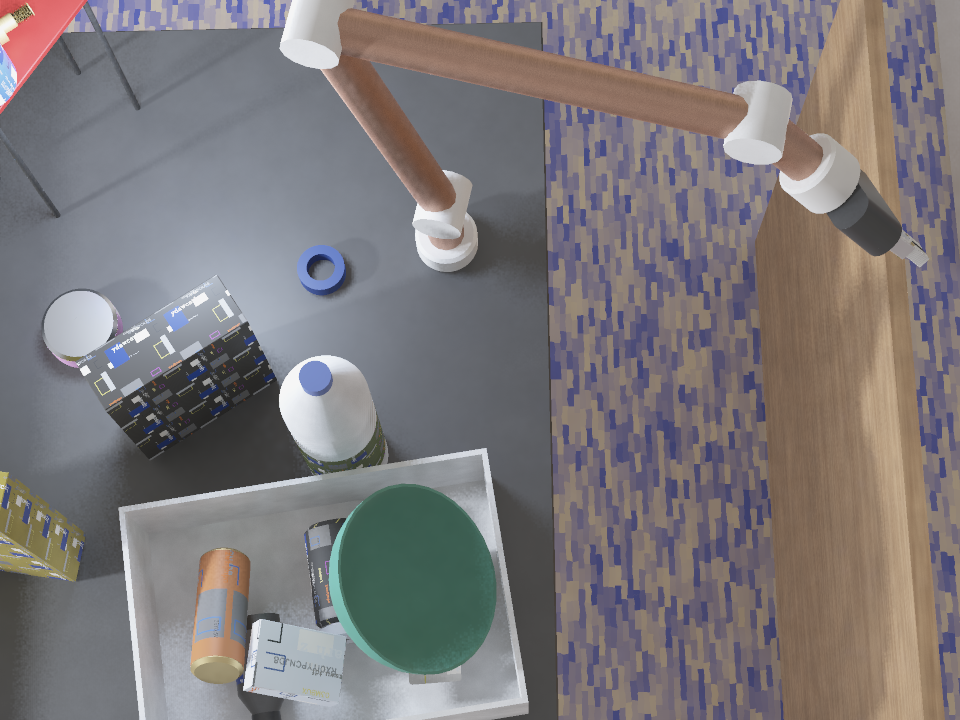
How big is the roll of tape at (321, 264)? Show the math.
Actual span ≈ 5.7 cm
Edge pixels: (321, 245), (321, 294)
Span in the image = 294 - 245 = 49 px
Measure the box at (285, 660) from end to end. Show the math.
Actual span ≈ 9.8 cm
Edge pixels: (248, 654), (342, 671)
Span in the image = √((342 - 248)² + (671 - 654)²) = 96 px
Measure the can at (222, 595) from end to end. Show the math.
Actual span ≈ 14.0 cm
Edge pixels: (215, 683), (227, 548)
Span in the image = √((227 - 215)² + (683 - 548)²) = 136 px
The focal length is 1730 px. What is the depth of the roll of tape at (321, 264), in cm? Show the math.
Distance from the camera = focal length × actual span / span in the image = 1730 × 5.7 / 49 = 201.2 cm
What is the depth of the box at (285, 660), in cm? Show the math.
Distance from the camera = focal length × actual span / span in the image = 1730 × 9.8 / 96 = 176.6 cm
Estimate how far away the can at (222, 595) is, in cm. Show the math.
Distance from the camera = focal length × actual span / span in the image = 1730 × 14.0 / 136 = 178.1 cm
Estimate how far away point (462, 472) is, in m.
1.830
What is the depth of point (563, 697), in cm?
258.0
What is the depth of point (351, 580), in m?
1.715
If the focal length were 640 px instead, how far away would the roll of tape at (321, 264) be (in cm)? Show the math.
Distance from the camera = focal length × actual span / span in the image = 640 × 5.7 / 49 = 74.4 cm
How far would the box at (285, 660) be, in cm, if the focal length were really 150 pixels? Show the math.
Distance from the camera = focal length × actual span / span in the image = 150 × 9.8 / 96 = 15.3 cm
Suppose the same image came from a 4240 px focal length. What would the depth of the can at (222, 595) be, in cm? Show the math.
Distance from the camera = focal length × actual span / span in the image = 4240 × 14.0 / 136 = 436.5 cm
